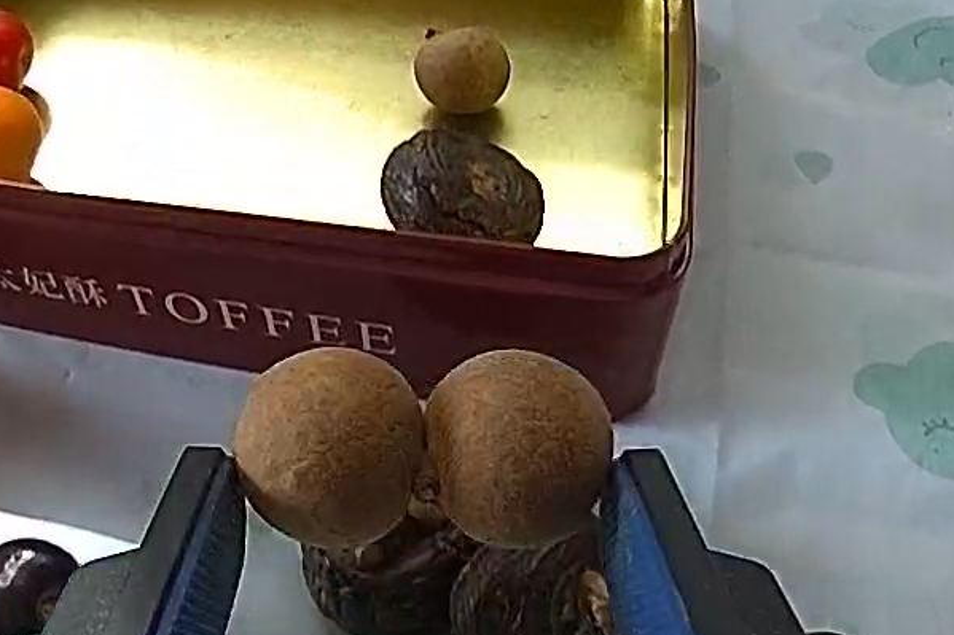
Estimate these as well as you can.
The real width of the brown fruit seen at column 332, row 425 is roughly 2 cm.
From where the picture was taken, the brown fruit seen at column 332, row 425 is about 11 cm away.
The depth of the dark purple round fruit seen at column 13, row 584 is 16 cm.
